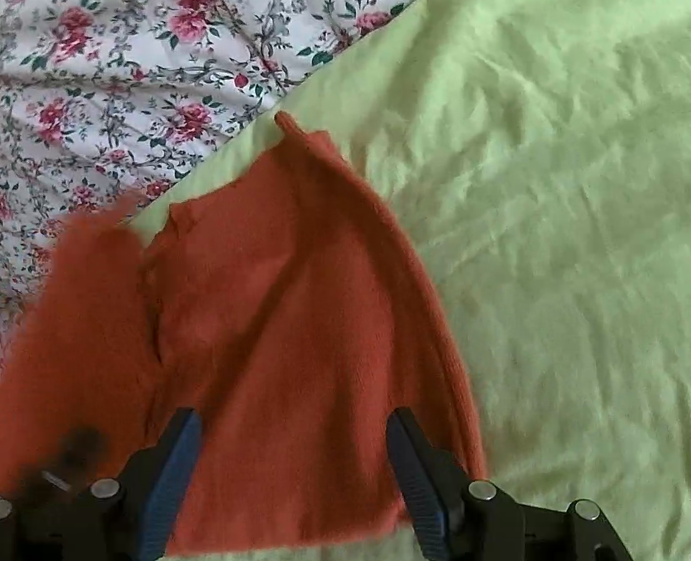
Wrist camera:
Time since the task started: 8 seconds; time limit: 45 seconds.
Pick the nearer of the green sheet near (607, 216) and the rust-orange garment near (296, 353). Answer: green sheet
What depth would a depth sensor at the camera report for pixel (294, 384)? Answer in cm. Leave out the unit. Answer: 21.0
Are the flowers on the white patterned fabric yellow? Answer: No, they are pink and red.
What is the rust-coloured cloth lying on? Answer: It is lying on a wrinkled light green sheet.
How do the floral bedspread near (121, 42) and pixel (521, 311) compare, which is closer to the camera? Answer: pixel (521, 311)
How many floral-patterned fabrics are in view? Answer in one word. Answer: One
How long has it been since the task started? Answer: It has been 8 seconds since the task started.
